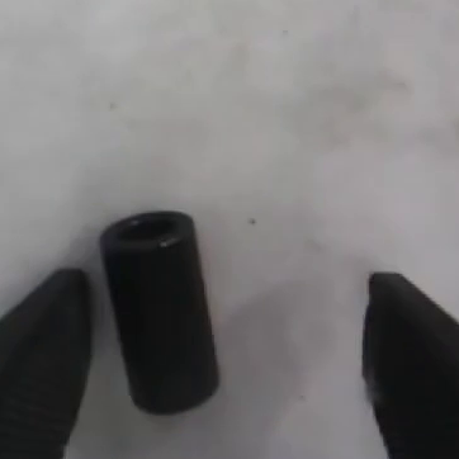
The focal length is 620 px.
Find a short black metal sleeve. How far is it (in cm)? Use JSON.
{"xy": [151, 260], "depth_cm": 10.7}
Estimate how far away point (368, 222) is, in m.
0.131
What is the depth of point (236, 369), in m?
0.133
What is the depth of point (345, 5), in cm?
11.9
